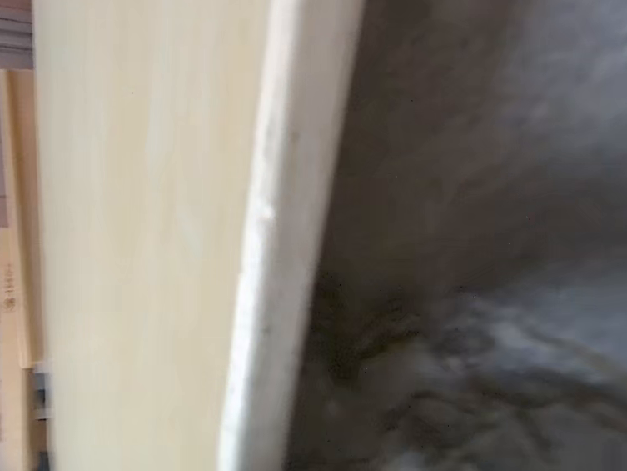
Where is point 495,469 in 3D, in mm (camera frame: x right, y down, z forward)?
(30, 36, 97)

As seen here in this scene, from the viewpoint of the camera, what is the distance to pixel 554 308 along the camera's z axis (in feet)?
0.287

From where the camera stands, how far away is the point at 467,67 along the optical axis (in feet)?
0.330

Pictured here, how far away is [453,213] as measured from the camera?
10.4 cm

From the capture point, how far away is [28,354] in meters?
0.350

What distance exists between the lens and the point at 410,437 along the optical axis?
11.5 cm

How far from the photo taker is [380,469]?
0.401 ft

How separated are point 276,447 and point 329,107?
0.039m

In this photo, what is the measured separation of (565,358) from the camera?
86 mm

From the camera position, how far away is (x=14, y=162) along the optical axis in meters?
0.325

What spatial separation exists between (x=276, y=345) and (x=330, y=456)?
85 mm

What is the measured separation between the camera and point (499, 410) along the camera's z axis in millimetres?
96

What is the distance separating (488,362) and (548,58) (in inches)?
1.80

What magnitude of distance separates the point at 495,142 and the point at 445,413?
46mm

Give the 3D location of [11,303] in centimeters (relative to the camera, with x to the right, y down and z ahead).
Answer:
(-22.8, 4.7, 39.4)

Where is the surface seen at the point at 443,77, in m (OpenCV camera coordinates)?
(0.023, -0.027, 0.105)
